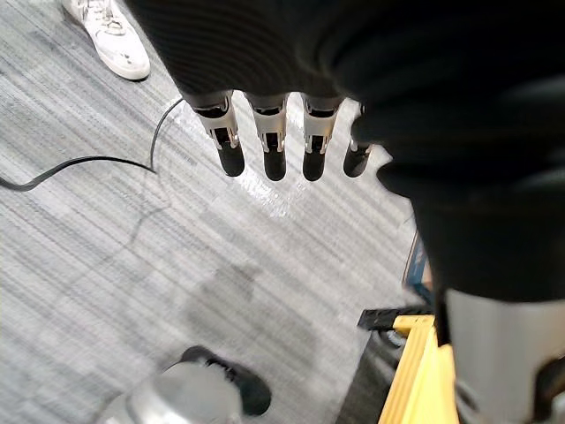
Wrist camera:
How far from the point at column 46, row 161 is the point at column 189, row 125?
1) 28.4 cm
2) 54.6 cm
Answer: 1)
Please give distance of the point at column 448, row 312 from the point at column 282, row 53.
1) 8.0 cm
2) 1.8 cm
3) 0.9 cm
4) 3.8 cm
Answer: 1)
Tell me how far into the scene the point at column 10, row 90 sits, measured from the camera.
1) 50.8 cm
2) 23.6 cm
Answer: 1)
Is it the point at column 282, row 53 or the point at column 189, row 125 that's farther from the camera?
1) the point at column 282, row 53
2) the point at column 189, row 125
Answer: 2)
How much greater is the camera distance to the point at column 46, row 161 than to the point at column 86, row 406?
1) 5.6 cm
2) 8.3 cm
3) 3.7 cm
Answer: 2)
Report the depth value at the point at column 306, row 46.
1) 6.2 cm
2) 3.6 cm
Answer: 1)
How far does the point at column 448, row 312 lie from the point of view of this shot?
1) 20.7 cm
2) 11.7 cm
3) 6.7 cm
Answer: 3)
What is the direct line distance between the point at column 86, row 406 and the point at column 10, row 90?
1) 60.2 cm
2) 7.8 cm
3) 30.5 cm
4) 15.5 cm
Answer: 1)
